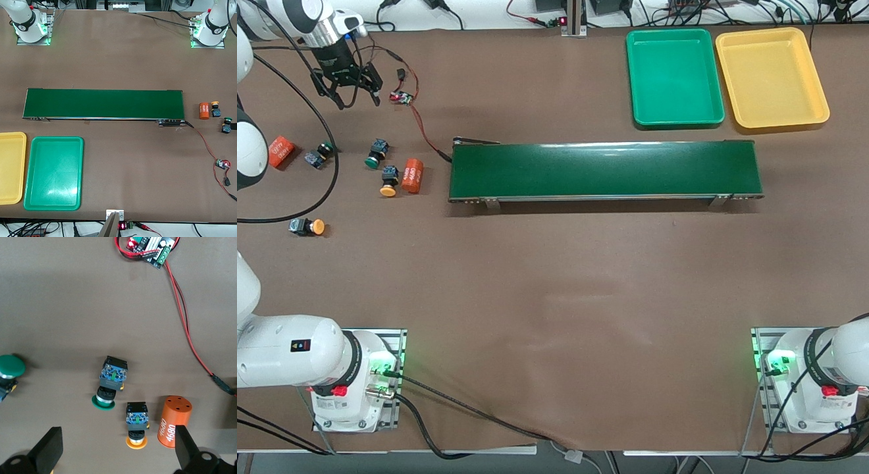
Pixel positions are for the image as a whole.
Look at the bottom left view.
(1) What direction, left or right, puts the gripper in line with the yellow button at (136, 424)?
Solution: Right, that's it.
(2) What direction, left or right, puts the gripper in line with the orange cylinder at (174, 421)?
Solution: Right, that's it.
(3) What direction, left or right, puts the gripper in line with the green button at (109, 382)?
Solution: Left, that's it.
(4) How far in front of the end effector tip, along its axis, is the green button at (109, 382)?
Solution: 11.8 centimetres from the fingertips.
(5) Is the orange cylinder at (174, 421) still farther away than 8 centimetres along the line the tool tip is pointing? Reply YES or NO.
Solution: YES
